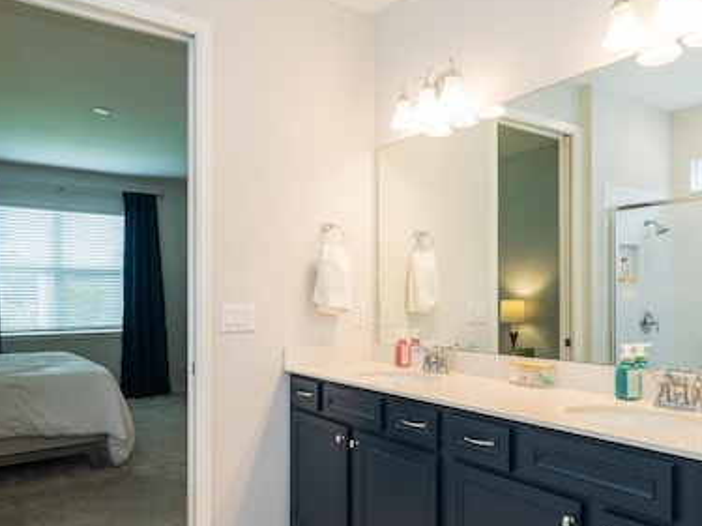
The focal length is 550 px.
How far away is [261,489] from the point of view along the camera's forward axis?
258 centimetres

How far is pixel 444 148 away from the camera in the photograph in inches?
106

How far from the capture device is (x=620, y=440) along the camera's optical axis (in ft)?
4.44

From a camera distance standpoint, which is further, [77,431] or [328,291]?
[77,431]

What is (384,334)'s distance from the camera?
2929 millimetres

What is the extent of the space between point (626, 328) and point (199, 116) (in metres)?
1.94

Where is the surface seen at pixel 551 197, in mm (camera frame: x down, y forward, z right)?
(-259, 2225, 798)

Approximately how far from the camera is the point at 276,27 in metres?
2.72

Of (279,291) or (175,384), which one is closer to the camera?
(279,291)

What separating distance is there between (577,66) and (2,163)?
6.23 metres

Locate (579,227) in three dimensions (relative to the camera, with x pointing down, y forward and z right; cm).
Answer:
(-13, 211, 86)

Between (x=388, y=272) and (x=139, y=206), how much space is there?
4959mm

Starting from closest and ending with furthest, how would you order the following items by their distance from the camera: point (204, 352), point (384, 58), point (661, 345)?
1. point (661, 345)
2. point (204, 352)
3. point (384, 58)

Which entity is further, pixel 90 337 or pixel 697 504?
pixel 90 337

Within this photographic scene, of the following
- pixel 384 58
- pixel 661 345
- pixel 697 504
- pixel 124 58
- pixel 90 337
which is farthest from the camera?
pixel 90 337

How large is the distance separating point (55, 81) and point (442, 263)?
308 cm

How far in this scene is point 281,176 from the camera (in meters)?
2.70

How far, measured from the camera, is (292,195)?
2738 millimetres

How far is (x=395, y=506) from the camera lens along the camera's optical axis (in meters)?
2.02

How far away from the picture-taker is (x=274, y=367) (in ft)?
8.71

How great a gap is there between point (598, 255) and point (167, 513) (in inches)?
103

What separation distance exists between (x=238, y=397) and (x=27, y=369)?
2.47m

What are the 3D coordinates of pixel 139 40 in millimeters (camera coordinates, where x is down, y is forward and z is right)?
(-1282, 3217, -1224)
